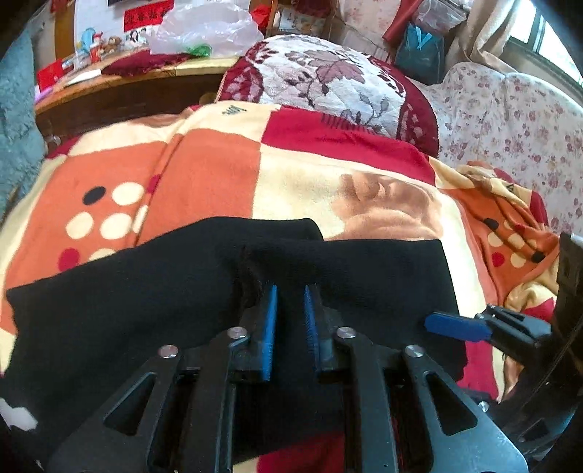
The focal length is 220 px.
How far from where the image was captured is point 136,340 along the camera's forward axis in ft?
0.31

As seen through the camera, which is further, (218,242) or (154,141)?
(154,141)

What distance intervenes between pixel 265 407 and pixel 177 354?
0.06 m

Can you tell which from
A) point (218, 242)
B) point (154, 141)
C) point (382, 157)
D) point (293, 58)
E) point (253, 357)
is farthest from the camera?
point (293, 58)

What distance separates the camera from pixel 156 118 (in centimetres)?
26.3

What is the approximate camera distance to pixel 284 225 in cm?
16.2

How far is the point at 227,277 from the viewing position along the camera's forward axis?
123 millimetres

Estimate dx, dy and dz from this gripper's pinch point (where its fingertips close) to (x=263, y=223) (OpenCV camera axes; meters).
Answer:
(-0.017, -0.045, 0.025)

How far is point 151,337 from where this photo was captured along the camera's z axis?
0.10 m

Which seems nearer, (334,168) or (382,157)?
(334,168)

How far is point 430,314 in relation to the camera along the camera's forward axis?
0.465 feet

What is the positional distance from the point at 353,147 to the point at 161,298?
0.31 metres

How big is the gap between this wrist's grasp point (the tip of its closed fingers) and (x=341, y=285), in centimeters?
3.3

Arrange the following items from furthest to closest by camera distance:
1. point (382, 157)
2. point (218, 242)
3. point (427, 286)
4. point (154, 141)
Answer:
point (382, 157)
point (154, 141)
point (427, 286)
point (218, 242)

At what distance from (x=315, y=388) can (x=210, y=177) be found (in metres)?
0.18

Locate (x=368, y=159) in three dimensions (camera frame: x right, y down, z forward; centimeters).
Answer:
(11.9, -11.6, 30.3)

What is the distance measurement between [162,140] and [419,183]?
1.248 ft

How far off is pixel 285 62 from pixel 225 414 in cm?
51.7

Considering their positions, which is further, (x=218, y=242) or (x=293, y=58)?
(x=293, y=58)

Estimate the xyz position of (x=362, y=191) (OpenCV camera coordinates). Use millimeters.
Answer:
(82, -51, 235)

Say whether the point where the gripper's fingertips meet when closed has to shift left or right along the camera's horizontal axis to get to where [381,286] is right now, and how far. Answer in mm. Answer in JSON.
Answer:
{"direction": "right", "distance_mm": 62}

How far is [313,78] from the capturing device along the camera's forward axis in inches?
14.10

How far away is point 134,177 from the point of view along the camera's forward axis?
0.630 ft

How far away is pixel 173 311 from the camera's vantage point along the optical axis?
10.6 cm

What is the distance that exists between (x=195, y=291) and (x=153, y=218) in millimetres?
88

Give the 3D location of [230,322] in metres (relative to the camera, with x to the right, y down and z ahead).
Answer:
(-0.033, 0.048, 0.118)

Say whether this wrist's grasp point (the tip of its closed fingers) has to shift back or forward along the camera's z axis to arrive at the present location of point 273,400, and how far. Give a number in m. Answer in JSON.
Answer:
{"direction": "back", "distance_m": 0.037}
